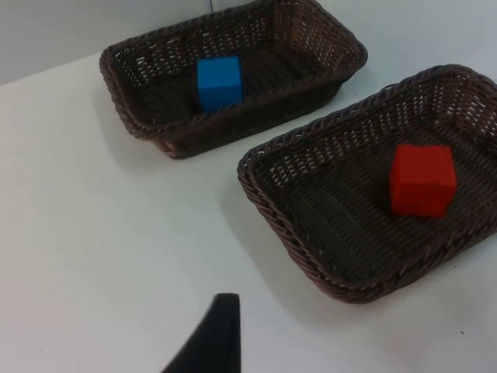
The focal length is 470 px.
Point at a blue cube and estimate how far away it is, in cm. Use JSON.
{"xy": [218, 74], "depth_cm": 55.2}
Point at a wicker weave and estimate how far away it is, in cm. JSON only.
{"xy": [316, 182], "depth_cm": 50.8}
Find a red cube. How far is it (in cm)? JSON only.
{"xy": [423, 183], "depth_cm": 43.3}
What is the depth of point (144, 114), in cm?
58.4
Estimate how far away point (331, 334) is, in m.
0.412
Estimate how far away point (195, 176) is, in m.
0.544
